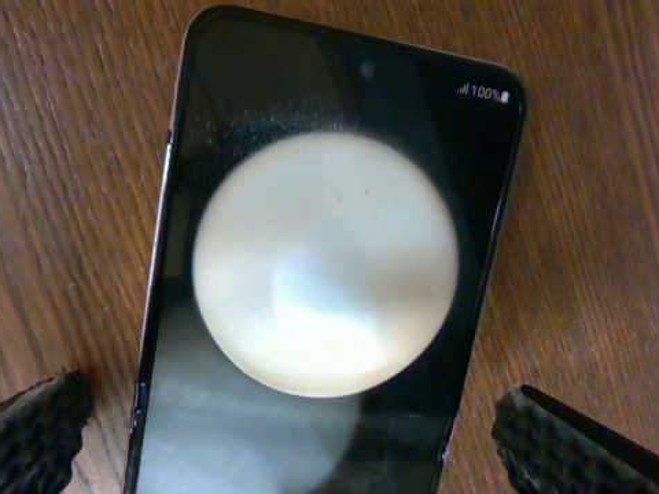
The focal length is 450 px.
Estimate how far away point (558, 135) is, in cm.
10.5
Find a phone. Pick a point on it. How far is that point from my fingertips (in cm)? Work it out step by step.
Where the fingertips would meet: pixel (295, 405), depth ≈ 9.5 cm
Phone: pixel (286, 77), depth ≈ 9.0 cm
Forward = object depth − fingertip depth = 9.0 − 9.5 = -0.5 cm
Right of the fingertips ≈ -0.2 cm
Down from the fingertips ≈ -6.8 cm
Straight-line distance = √(forward² + right² + down²) = √((-0.5)² + (-0.2)² + (-6.8)²) = 6.8 cm
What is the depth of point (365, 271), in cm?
9.3
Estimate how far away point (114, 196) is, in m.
0.10
